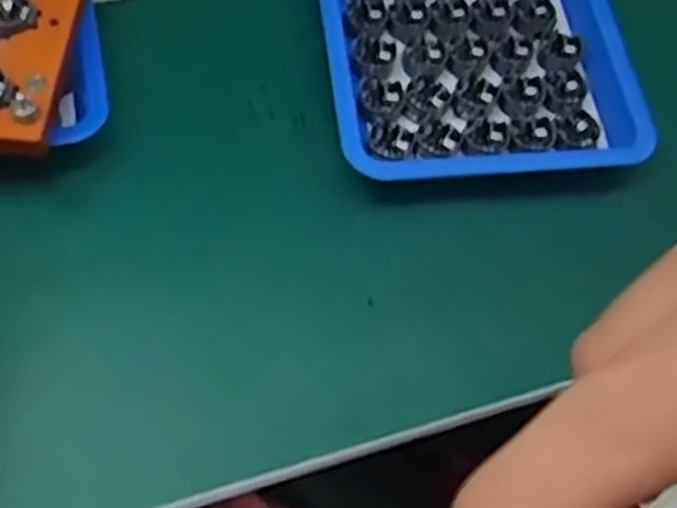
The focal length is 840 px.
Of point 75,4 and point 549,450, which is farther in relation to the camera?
point 75,4

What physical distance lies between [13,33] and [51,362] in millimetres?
179

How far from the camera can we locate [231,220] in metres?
0.466

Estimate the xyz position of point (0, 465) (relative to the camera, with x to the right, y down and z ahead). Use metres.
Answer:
(-0.181, 0.112, 0.452)

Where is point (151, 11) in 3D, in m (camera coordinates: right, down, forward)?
(-0.111, -0.144, 0.484)

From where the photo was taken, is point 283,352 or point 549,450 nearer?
point 549,450

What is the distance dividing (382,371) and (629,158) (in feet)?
0.584

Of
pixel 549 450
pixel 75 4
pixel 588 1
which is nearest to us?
pixel 549 450

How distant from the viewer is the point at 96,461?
0.464m

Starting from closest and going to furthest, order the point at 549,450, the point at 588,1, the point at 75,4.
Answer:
the point at 549,450 → the point at 75,4 → the point at 588,1

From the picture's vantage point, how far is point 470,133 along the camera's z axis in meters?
0.472

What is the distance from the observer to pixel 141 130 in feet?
1.521

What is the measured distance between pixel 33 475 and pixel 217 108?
0.738 ft

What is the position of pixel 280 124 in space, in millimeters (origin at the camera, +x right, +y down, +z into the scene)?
(-33, -74, 474)

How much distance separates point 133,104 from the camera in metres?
0.463

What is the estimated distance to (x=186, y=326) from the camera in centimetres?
46.8

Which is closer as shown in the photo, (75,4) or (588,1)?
(75,4)

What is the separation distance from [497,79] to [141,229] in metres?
0.222

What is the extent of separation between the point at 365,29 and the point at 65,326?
0.795 ft

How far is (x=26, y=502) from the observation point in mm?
452

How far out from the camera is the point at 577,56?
0.501 m

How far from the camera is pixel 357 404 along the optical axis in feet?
1.547

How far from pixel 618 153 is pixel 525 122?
0.178ft
